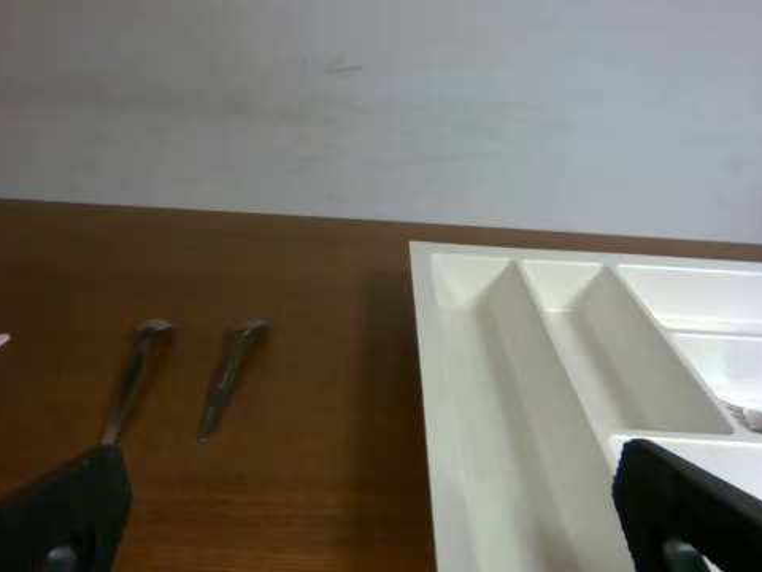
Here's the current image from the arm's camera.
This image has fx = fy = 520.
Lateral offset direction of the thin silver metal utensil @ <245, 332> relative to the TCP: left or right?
Left.

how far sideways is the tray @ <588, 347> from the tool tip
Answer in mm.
177 mm right.

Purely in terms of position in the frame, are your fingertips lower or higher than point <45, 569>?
Higher.

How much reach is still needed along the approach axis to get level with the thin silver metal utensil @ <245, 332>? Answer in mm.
Around 284 mm.

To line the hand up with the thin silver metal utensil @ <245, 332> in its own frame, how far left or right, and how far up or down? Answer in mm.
106 mm left and 142 mm down.

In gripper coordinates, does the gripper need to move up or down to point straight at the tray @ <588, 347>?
Down.

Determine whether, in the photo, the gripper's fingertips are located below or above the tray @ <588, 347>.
Below.

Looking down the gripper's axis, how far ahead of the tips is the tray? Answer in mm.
Around 295 mm.

